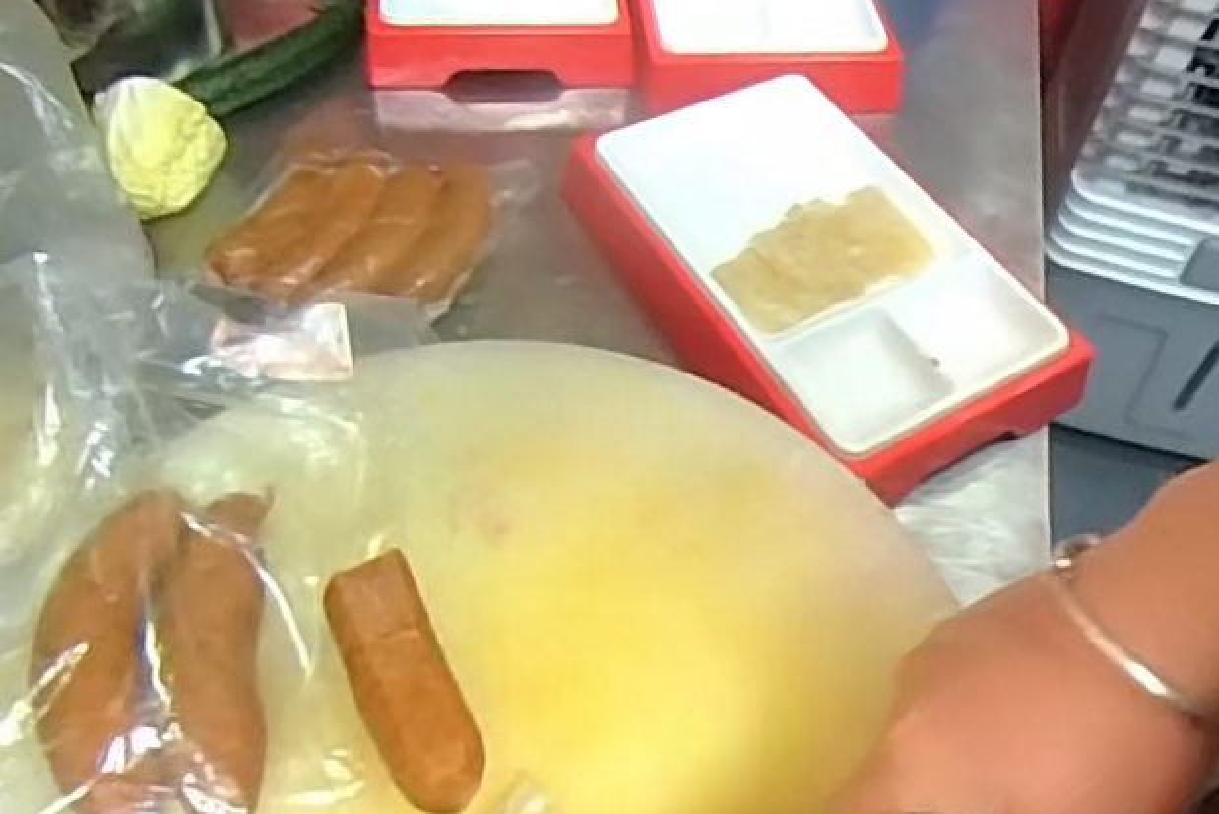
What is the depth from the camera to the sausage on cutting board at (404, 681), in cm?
43.1
